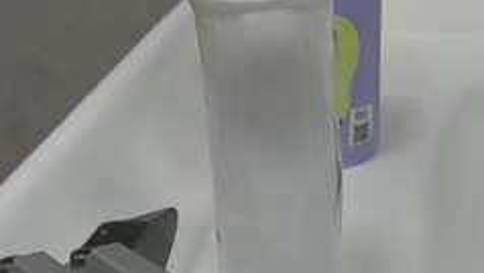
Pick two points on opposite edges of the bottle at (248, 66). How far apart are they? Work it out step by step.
Physical size ≈ 3.5 cm
Edge pixels: (201, 67), (331, 65)
Size in the image = √((331 - 201)² + (67 - 65)²) = 130 px
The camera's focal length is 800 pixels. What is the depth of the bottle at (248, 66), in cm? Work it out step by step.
Depth = focal length × physical size / size in the image = 800 × 3.5 / 130 = 21.5 cm
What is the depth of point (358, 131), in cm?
33.5
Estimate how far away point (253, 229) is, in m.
0.23
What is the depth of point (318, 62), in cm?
21.2
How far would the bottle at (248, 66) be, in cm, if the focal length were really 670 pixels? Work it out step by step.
Depth = focal length × physical size / size in the image = 670 × 3.5 / 130 = 18.0 cm
